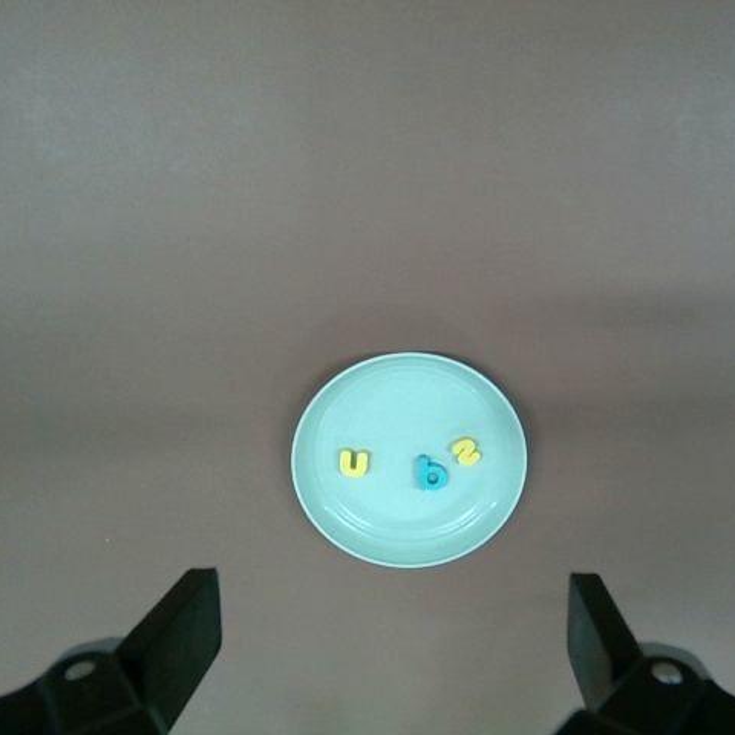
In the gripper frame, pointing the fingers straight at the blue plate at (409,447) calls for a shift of 1.1 centimeters left and 4.9 centimeters down.
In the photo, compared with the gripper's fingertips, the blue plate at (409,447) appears higher.
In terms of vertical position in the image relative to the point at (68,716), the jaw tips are further up.
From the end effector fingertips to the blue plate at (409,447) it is 35.3 centimeters.
